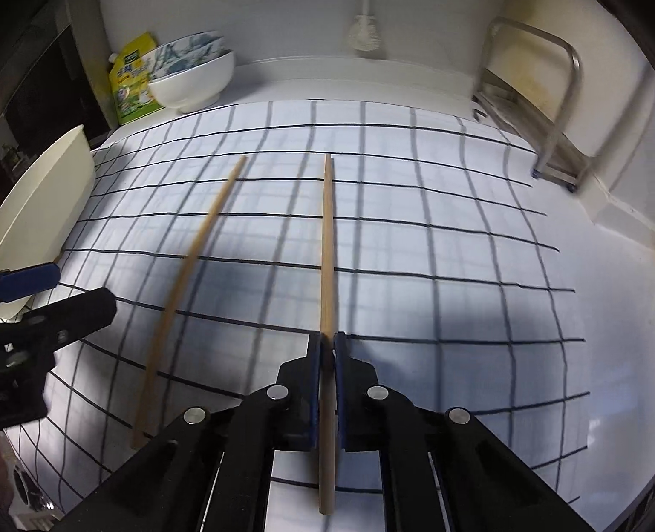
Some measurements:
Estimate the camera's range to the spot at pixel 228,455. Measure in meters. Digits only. 0.047
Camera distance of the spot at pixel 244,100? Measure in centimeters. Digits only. 31.1
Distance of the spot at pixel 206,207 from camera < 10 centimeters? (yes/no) no
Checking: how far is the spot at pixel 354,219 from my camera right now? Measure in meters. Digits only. 0.171
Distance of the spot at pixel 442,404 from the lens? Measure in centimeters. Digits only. 10.7
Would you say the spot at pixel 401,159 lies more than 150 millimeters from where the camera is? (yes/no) yes
